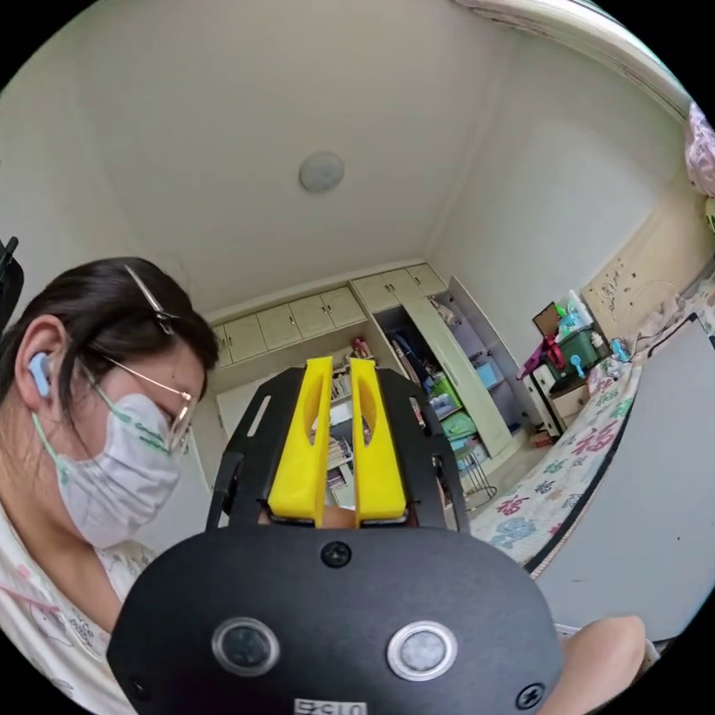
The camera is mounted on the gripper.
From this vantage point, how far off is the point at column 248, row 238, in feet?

12.4 ft

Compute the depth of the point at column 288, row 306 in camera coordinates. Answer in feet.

17.4 ft

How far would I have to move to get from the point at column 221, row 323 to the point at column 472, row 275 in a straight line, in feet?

18.8 ft

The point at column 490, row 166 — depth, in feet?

12.3 ft

